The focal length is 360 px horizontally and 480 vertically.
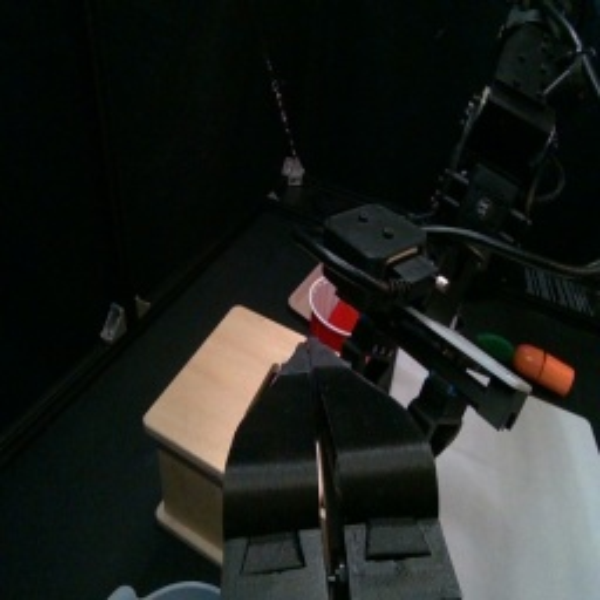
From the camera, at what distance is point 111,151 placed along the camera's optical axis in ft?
1.281

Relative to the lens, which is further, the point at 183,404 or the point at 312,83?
the point at 312,83

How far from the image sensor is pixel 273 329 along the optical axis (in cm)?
36.2

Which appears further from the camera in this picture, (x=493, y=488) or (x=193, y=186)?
(x=193, y=186)

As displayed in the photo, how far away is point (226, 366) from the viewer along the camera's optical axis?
32.2 centimetres

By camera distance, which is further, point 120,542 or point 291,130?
point 291,130

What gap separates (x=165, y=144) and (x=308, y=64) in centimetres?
47.4

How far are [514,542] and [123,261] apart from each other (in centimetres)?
47.4

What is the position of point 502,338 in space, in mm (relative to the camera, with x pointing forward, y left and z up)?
(522, -294, -35)

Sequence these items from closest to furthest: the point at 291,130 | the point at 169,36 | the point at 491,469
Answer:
the point at 491,469
the point at 169,36
the point at 291,130

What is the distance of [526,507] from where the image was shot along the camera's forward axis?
1.202 ft

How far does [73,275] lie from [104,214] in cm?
6.1

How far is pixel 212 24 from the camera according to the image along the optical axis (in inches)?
20.18

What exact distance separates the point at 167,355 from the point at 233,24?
395 mm

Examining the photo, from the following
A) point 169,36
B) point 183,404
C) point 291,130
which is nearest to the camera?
point 183,404

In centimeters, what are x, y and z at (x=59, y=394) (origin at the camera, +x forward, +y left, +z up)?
(38.0, 25.6, -7.0)

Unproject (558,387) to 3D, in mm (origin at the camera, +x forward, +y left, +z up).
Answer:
(478, -345, -81)

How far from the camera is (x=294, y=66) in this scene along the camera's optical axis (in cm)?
78.5

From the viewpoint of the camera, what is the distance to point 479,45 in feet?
2.392

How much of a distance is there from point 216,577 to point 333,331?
19.7 cm

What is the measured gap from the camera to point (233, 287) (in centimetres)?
56.3

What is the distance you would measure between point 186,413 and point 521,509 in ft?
1.105

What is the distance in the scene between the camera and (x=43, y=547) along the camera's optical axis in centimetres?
29.4
